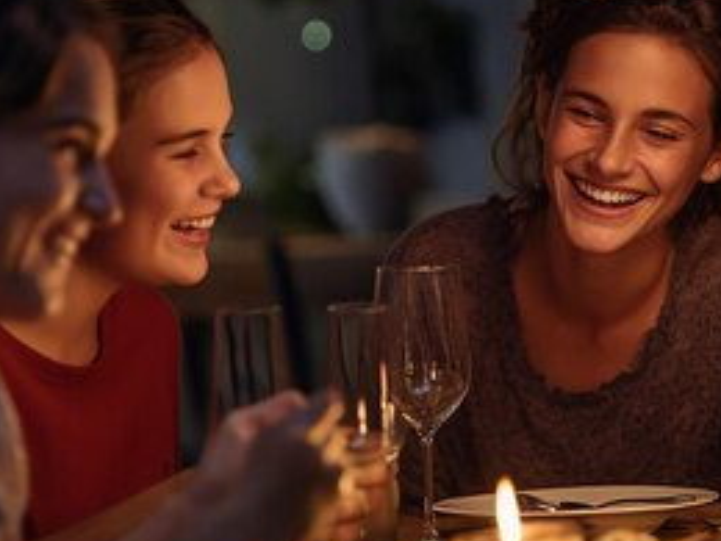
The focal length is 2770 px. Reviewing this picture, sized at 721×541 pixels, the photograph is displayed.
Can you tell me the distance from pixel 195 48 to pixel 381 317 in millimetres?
446

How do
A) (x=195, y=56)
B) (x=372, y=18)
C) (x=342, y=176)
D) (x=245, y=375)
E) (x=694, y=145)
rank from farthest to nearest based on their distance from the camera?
(x=372, y=18) > (x=342, y=176) > (x=694, y=145) > (x=195, y=56) > (x=245, y=375)

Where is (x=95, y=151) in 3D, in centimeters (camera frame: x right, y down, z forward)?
(-16, -7, 174)

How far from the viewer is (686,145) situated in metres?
3.05

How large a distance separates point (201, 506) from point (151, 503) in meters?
0.46

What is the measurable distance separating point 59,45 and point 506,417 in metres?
1.41

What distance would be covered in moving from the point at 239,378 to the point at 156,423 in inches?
26.8

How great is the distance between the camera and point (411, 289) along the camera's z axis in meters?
2.27

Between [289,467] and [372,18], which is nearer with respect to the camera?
[289,467]

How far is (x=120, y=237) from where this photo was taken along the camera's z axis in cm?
252

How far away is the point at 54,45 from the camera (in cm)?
171

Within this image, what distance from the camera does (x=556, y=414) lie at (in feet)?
9.91

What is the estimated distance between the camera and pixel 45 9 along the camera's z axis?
1.73 metres

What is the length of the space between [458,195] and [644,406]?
19.5 ft

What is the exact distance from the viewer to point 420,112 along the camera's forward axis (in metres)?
8.83

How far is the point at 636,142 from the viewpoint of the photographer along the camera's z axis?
301 centimetres

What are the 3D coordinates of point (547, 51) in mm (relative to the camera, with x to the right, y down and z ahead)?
(214, -251, 3167)

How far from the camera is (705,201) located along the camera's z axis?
318 centimetres

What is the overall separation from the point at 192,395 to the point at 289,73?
2.52m

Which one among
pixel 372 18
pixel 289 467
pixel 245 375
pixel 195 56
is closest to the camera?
pixel 289 467

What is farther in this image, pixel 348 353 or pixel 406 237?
pixel 406 237

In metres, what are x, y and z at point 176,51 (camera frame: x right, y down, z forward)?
(-0.17, -0.20, 2.52)

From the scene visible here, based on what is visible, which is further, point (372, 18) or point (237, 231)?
point (372, 18)
